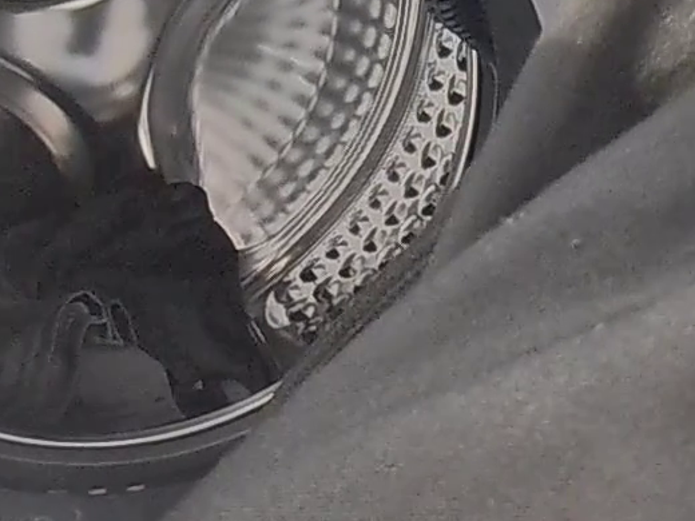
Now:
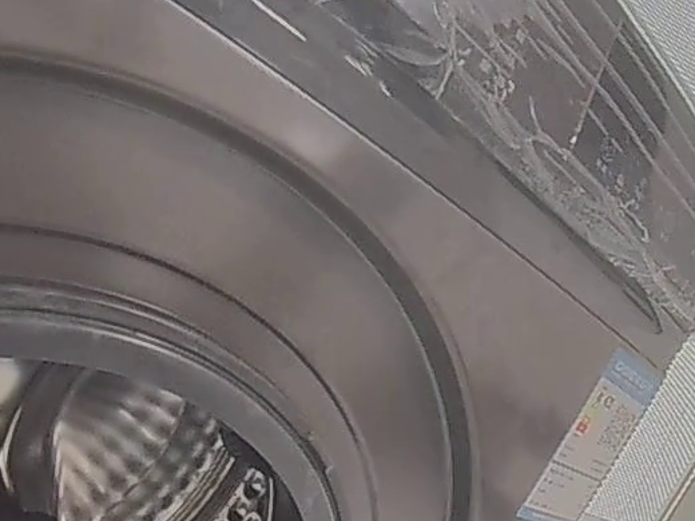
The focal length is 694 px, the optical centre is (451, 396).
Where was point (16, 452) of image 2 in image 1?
[155, 124]
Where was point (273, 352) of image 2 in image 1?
out of view
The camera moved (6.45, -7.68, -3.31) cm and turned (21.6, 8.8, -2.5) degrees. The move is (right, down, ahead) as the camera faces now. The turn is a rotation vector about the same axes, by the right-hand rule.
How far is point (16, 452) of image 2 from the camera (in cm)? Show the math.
Match in image 1: (155, 124)
Lens distortion: too large to triangulate
Depth ≈ 46.3 cm
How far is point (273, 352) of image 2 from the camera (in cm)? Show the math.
Match in image 1: out of view, so can't triangulate
Depth ≈ 25.7 cm
